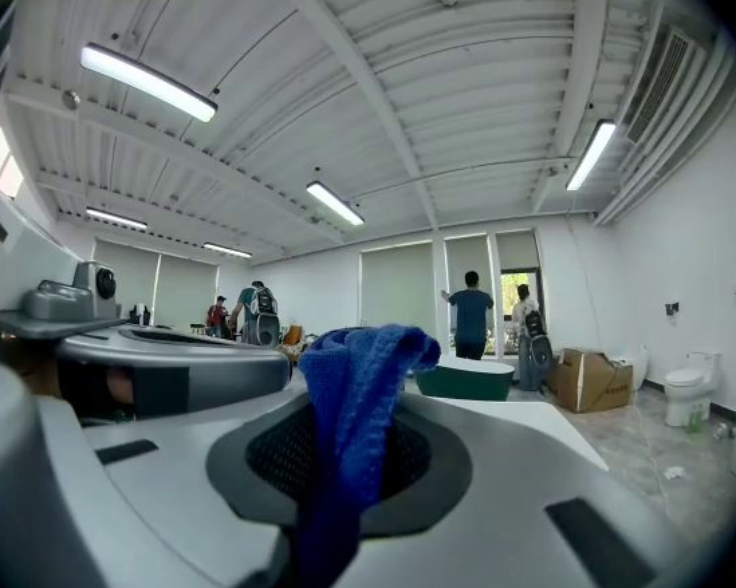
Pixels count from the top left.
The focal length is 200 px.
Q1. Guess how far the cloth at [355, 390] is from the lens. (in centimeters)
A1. 7.9 cm

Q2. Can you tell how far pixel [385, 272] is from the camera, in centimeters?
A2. 418.8 cm

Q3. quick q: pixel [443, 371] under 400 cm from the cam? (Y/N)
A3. Y

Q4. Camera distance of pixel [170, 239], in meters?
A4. 3.404 m

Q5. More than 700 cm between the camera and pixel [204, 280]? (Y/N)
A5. N

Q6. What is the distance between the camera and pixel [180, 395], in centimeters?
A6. 5.5 cm

